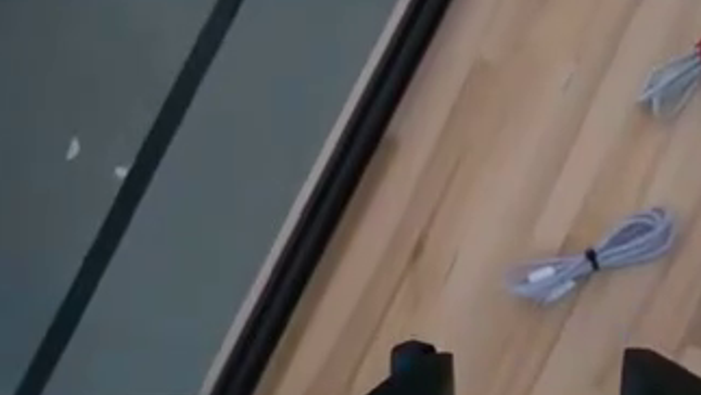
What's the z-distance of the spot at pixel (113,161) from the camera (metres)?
About 1.973 metres from the camera.
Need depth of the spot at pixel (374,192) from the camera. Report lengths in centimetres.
Roughly 51.8 centimetres.
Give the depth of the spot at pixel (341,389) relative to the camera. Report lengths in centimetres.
Roughly 48.8 centimetres from the viewpoint.
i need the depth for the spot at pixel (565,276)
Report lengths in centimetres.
42.3 centimetres from the camera.
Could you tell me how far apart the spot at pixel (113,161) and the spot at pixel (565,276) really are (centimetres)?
Roughly 171.9 centimetres.
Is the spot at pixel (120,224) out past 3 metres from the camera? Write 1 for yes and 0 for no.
0
